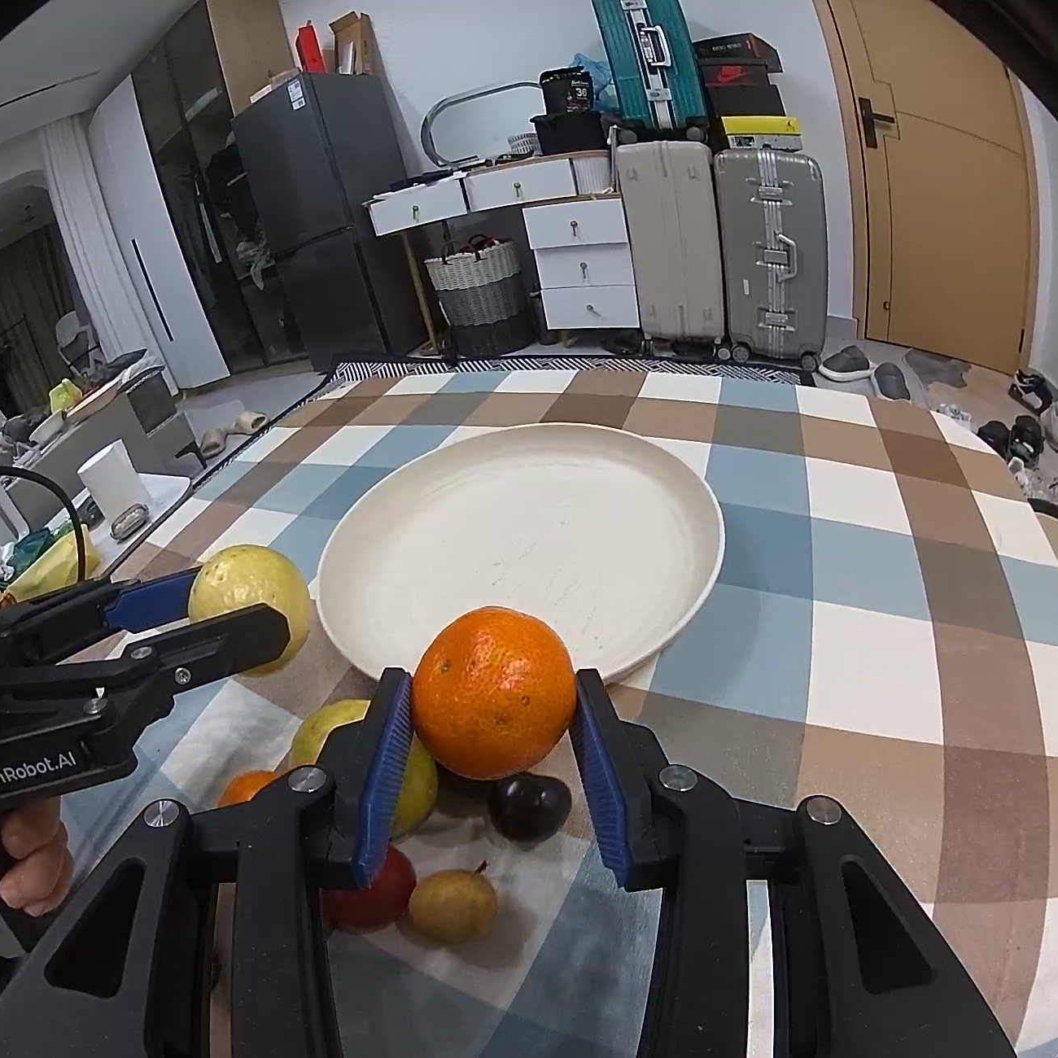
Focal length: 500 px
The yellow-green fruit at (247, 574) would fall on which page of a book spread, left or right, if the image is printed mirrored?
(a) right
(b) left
a
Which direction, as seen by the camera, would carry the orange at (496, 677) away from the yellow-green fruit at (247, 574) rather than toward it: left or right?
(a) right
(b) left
a
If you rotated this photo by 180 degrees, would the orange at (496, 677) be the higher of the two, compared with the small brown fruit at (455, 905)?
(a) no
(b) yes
a
